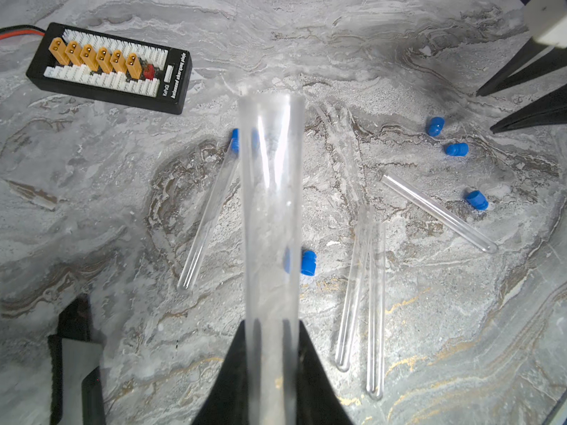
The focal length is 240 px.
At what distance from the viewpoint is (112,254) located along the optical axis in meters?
0.21

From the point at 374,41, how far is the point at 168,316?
0.42 metres

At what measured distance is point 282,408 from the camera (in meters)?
0.07

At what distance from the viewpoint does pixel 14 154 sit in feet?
0.69

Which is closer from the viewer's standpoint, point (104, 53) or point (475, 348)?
point (104, 53)

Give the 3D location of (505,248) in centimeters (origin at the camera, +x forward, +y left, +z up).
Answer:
(29.7, -26.6, -3.9)

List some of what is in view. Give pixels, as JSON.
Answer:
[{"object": "clear test tube", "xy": [271, 184]}, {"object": "blue stopper", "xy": [234, 141]}]

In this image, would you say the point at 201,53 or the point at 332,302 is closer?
the point at 332,302

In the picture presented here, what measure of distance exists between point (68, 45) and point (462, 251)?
48.0cm

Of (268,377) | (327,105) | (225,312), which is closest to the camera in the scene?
(268,377)

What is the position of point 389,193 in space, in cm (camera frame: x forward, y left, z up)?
(28.4, -12.4, 2.1)

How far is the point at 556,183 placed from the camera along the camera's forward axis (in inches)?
13.47

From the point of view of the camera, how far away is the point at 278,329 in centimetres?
8.2

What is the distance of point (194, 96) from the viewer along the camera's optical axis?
265mm

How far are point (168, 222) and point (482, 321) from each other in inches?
13.36

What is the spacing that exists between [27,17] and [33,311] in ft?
0.98

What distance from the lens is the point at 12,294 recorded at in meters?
0.19

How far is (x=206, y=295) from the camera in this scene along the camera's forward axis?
21.7 centimetres
